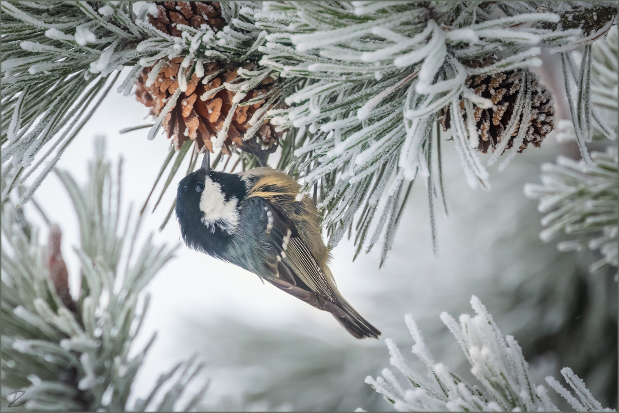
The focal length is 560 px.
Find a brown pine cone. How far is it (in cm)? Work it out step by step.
Location: (207, 107)
Opposite edges: (136, 83), (280, 133)
Apparent span = √((280 - 136)² + (133 - 83)²) = 152 px
Physical span ≈ 5.5 cm
Depth = focal length × physical span / apparent span = 560 × 5.5 / 152 = 20.3 cm
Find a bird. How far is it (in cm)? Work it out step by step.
Location: (264, 235)
Opposite edges: (188, 175), (379, 331)
Apparent span = √((379 - 188)² + (331 - 175)²) = 247 px
Physical span ≈ 10.6 cm
Depth = focal length × physical span / apparent span = 560 × 10.6 / 247 = 24.0 cm
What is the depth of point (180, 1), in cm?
19.7
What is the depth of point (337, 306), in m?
0.25
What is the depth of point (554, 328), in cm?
31.9
